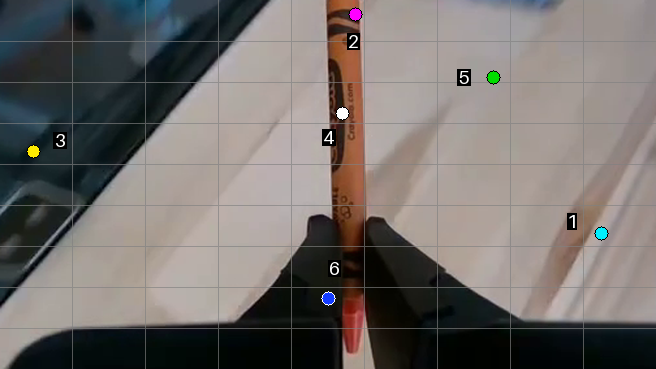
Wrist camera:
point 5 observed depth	9.8 inches
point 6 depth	2.6 inches
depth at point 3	7.4 inches
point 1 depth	9.2 inches
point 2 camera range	4.0 inches
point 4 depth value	4.0 inches
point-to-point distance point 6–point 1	8.9 inches
